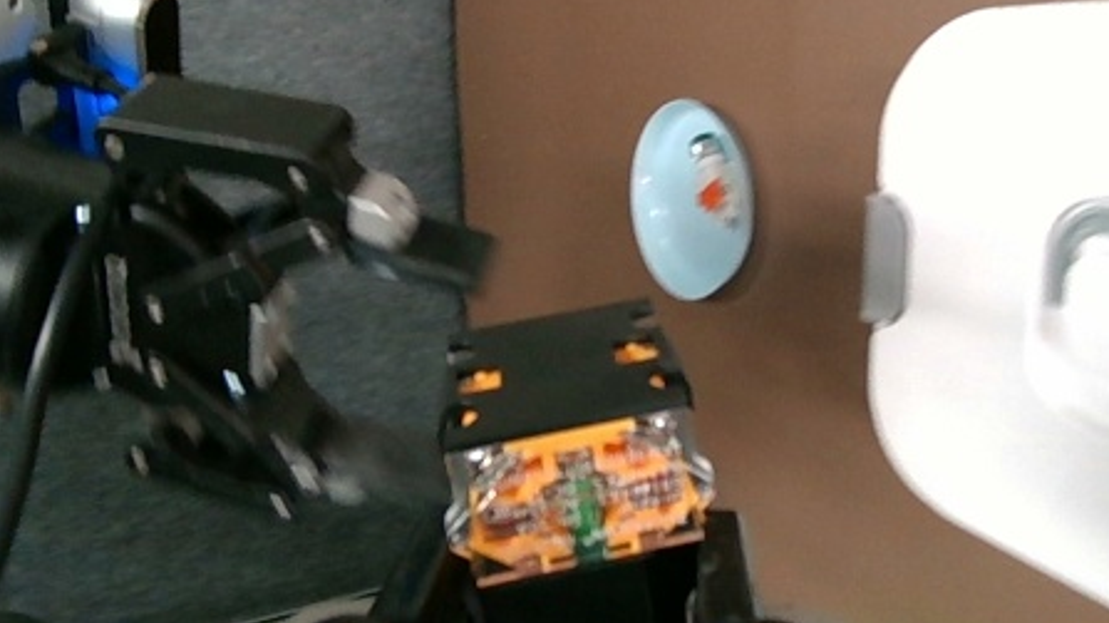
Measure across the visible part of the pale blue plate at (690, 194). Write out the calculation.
True size: about 18.5 cm
Edge pixels: (692, 100), (692, 299)
Size in pixels = 299 - 100 = 199 px
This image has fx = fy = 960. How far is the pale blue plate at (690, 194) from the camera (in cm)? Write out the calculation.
Depth = focal length * true size / size in pixels = 960 * 18.5 / 199 = 89.2 cm
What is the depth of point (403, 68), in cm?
143.2
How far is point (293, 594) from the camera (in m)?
1.481
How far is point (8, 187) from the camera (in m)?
0.267
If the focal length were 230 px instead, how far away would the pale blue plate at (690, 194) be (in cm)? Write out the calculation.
Depth = focal length * true size / size in pixels = 230 * 18.5 / 199 = 21.4 cm
